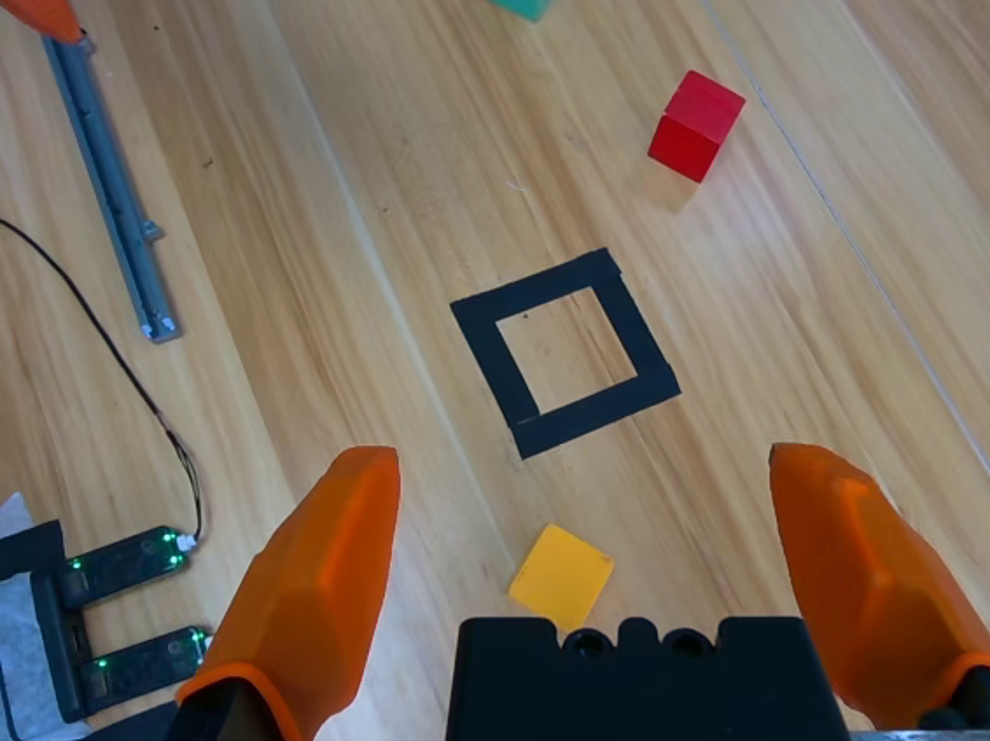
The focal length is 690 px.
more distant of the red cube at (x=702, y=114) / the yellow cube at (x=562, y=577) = The red cube
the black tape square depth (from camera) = 38.5 centimeters
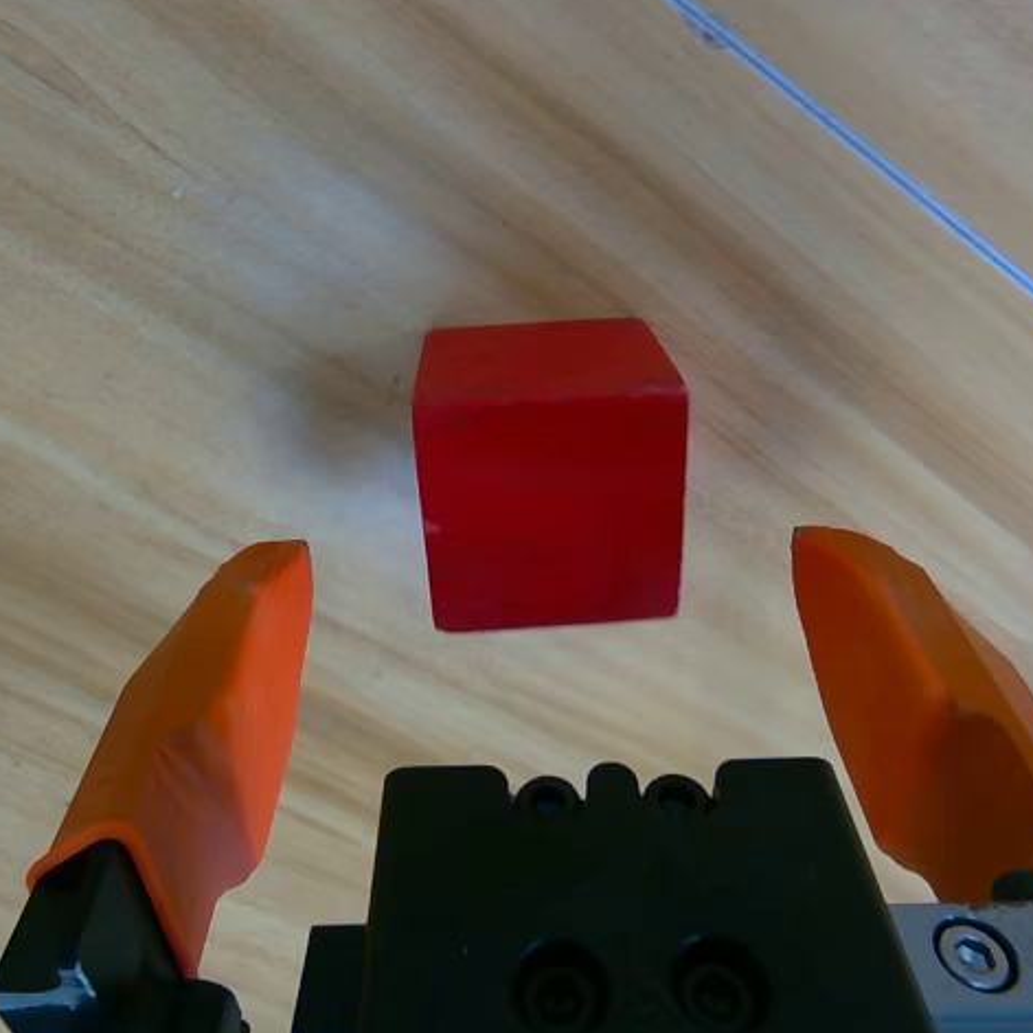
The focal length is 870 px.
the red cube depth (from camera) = 12.4 centimeters
